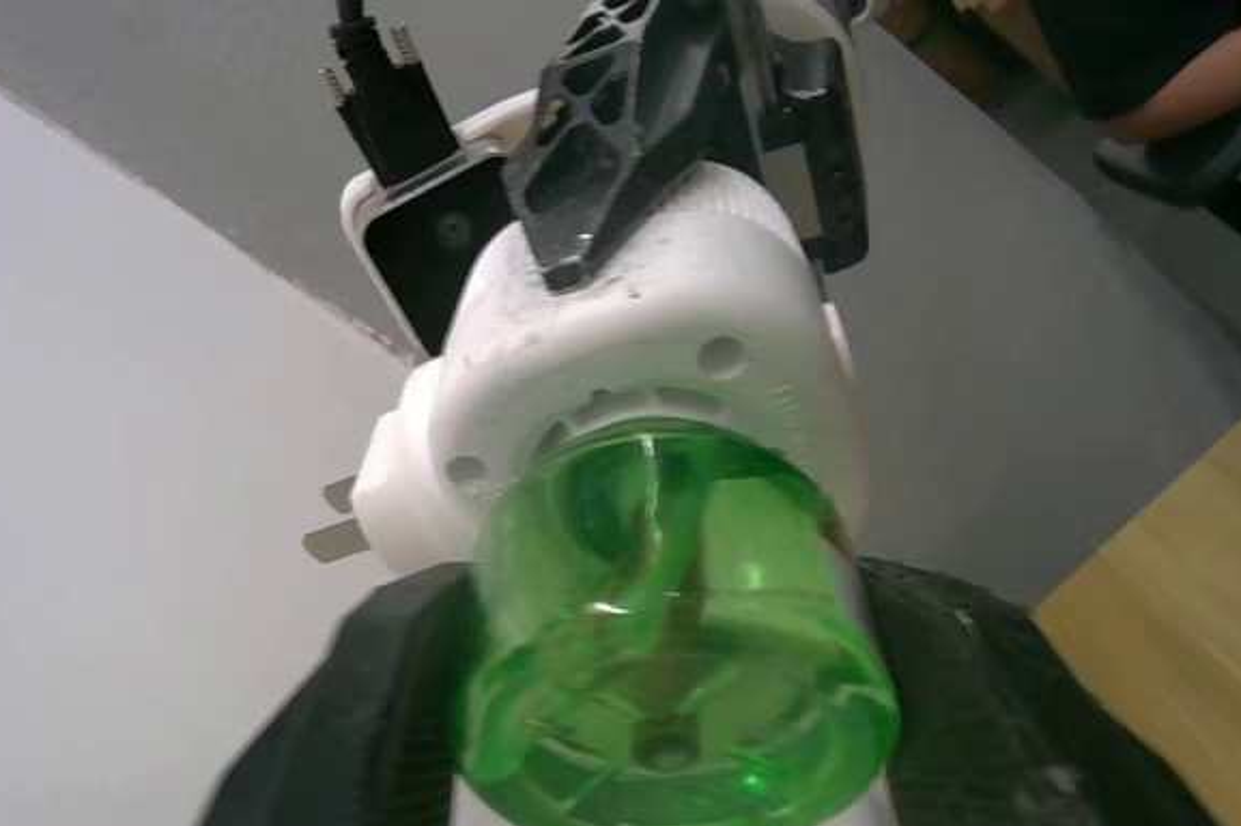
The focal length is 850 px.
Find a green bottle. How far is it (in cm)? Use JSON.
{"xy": [682, 693], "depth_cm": 8.2}
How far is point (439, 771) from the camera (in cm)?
7.9
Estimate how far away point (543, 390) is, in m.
0.10
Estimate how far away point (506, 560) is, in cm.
8.6
